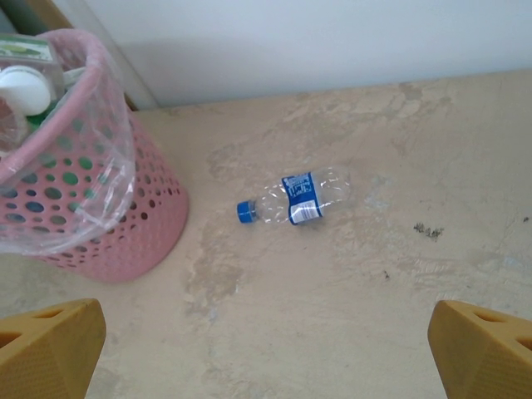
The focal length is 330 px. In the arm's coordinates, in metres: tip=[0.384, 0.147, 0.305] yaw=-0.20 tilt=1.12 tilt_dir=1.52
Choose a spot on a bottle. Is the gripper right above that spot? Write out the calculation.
Bottle: at (301, 199)
Going straight down, the gripper lands: below the picture
Offset right in the picture ≈ -0.030 m
Offset up in the picture ≈ 0.214 m
Picture right, in the arm's axes = (cos(yaw), sin(yaw)) = (cos(-0.20), sin(-0.20)) = (0.980, -0.199)
Picture up, in the arm's axes = (-sin(yaw), cos(yaw)) = (0.199, 0.980)
Move = offset right × picture right + offset up × picture up = -0.030 × (0.980, -0.199) + 0.214 × (0.199, 0.980) = (0.013, 0.216) m
Target = tip + move = (0.384, 0.147) + (0.013, 0.216) = (0.397, 0.363) m
Distance to move = √(0.013² + 0.216²) = 0.216 m
Lined up (within 0.02 m)? 0.216 ≥ 0.02, so no
